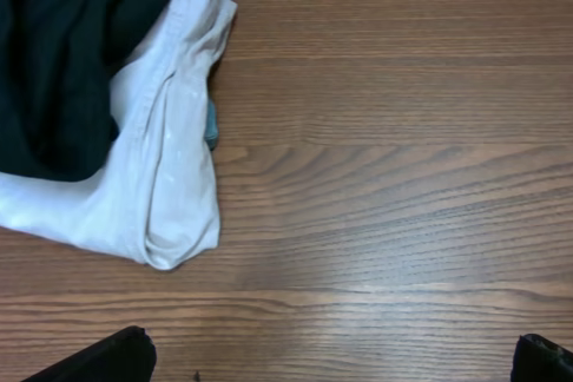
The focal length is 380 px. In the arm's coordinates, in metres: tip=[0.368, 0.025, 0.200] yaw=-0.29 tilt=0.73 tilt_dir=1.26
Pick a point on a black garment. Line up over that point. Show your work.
Black garment: pixel (40, 47)
Where the gripper would land: (325, 330)
Error right in the image ≈ -0.170 m
Error up in the image ≈ 0.158 m
Image right, in the arm's axes = (cos(yaw), sin(yaw)) = (cos(-0.29), sin(-0.29)) = (0.958, -0.286)
Image up, in the arm's axes = (-sin(yaw), cos(yaw)) = (0.286, 0.958)
Move = error right · image right + error up · image up = -0.170 · (0.958, -0.286) + 0.158 · (0.286, 0.958) = (-0.118, 0.200) m
Goal = tip + move = (0.368, 0.025) + (-0.118, 0.200) = (0.250, 0.225) m
Distance to move = √((-0.118)² + 0.200²) = 0.232 m
Lined up already (within 0.02 m)? 0.232 ≥ 0.02, so no
